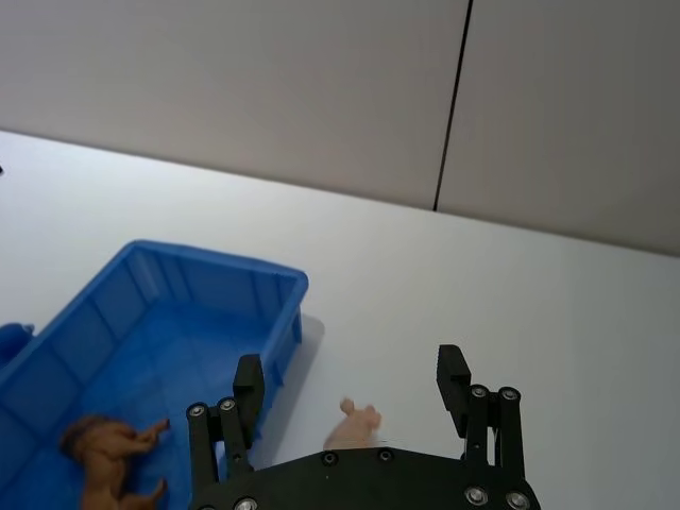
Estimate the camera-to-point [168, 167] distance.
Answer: Approx. 25 in.
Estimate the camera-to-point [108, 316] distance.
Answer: Approx. 14 in.
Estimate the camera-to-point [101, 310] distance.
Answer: Approx. 14 in.
